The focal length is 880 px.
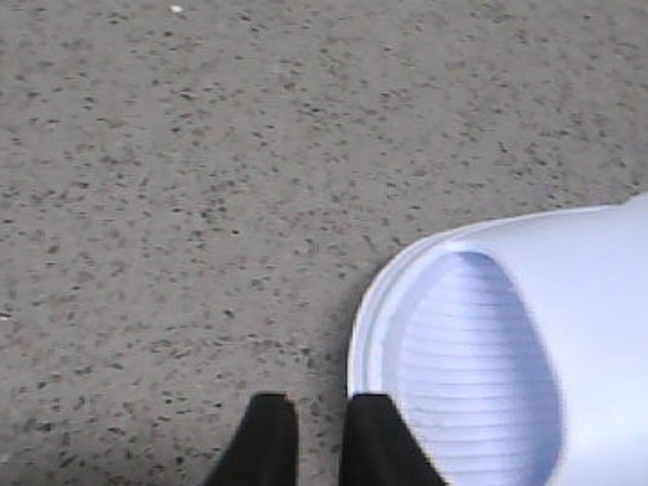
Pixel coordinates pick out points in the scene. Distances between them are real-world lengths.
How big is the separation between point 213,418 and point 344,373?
0.041 meters

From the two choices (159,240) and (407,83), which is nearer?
(159,240)

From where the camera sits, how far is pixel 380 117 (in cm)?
31.8

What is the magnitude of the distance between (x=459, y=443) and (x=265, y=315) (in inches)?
2.76

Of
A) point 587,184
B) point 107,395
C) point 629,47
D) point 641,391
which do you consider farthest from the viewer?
point 629,47

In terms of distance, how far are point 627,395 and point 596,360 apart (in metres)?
0.011

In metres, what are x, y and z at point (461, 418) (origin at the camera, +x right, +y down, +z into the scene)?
(0.037, 0.048, 0.244)

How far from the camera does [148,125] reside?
0.297m

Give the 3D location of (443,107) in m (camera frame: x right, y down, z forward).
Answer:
(0.044, -0.050, 0.326)

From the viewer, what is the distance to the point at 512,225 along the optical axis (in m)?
0.268

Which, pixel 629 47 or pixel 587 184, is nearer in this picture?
pixel 587 184

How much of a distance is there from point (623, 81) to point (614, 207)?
4.22 inches

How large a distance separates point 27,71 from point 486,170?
0.532 ft

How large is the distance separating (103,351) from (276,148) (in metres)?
0.092

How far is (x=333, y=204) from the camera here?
29.6cm

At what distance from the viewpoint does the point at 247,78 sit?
0.315 meters

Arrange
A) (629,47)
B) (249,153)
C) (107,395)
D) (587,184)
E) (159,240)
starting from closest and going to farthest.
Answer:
(107,395) < (159,240) < (249,153) < (587,184) < (629,47)

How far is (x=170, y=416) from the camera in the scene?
0.250 metres

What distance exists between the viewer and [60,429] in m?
0.243

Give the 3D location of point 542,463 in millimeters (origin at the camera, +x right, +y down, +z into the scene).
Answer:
(57, 57, 234)

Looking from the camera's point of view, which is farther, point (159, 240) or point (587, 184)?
point (587, 184)

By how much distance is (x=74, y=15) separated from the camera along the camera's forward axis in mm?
315

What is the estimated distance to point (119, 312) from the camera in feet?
0.861
